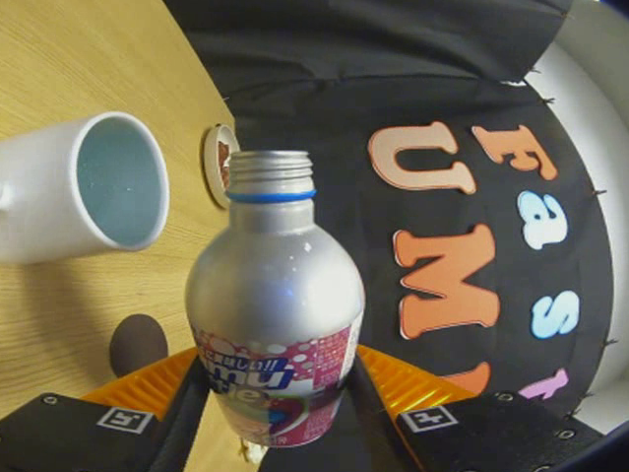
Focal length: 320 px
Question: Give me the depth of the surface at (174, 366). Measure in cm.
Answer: 11.4

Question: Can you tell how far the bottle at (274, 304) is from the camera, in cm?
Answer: 9.1

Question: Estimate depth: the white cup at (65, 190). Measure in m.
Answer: 0.089

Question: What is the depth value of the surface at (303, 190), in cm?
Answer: 9.9

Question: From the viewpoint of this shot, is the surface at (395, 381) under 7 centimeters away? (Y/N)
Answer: N

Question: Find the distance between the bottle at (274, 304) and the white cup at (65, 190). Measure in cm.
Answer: 8.7

